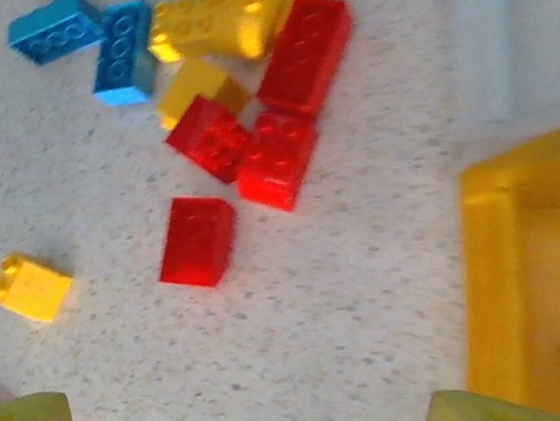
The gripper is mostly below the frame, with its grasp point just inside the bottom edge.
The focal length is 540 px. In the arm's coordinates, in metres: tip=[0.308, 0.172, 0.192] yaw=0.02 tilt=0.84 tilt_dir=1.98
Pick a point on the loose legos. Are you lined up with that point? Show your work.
Loose legos: at (205, 89)
Where the gripper would land if it went straight down: (399, 397)
Error right in the picture: about -0.084 m
Error up in the picture: about 0.163 m
Picture right, in the arm's axes = (cos(yaw), sin(yaw)) = (cos(0.02), sin(0.02)) = (1.000, 0.020)
Picture up, in the arm's axes = (-sin(yaw), cos(yaw)) = (-0.020, 1.000)
Move = error right * picture right + error up * picture up = -0.084 * (1.000, 0.020) + 0.163 * (-0.020, 1.000) = (-0.087, 0.161) m
Goal = tip + move = (0.308, 0.172) + (-0.087, 0.161) = (0.221, 0.333) m
Distance to move = sqrt((-0.087)^2 + 0.161^2) = 0.183 m
Lined up (within 0.02 m)? 0.183 >= 0.02, so no
